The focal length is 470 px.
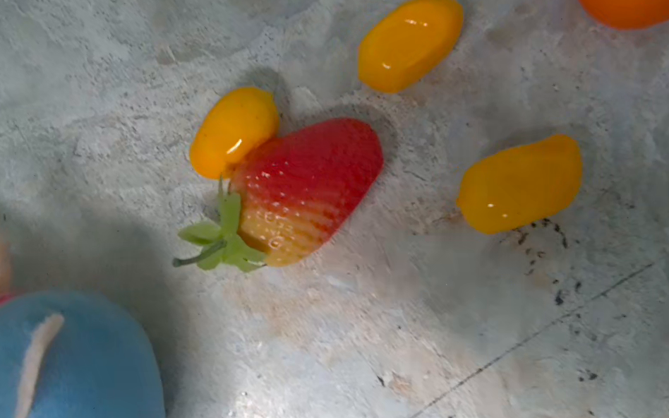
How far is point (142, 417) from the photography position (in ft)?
0.513

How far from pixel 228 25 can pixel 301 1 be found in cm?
3.1

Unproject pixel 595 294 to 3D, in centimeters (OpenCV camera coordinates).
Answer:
(8.6, 2.7, 16.3)

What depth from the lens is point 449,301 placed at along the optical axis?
0.172 metres

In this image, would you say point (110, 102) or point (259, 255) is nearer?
point (259, 255)

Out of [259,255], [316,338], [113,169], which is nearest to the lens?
[259,255]

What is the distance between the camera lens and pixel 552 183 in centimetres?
15.0

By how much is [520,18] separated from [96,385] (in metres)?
0.181

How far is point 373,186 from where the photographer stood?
0.180 meters

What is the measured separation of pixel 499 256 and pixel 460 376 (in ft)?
0.138

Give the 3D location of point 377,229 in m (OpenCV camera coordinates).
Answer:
(0.016, 0.008, 0.178)

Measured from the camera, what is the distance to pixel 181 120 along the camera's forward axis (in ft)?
0.648

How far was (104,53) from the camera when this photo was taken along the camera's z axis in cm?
20.7

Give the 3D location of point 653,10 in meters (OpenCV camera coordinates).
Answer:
(0.091, -0.053, 0.147)

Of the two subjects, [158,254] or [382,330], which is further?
[158,254]

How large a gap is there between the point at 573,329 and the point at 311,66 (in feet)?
0.421

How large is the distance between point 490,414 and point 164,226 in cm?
14.3

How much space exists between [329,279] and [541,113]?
0.092 m

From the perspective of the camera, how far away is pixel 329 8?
187 millimetres

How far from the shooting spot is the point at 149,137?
0.657 feet

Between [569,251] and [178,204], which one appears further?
[178,204]

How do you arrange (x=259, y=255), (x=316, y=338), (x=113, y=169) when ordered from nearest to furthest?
1. (x=259, y=255)
2. (x=316, y=338)
3. (x=113, y=169)

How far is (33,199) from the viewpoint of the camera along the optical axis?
211 millimetres
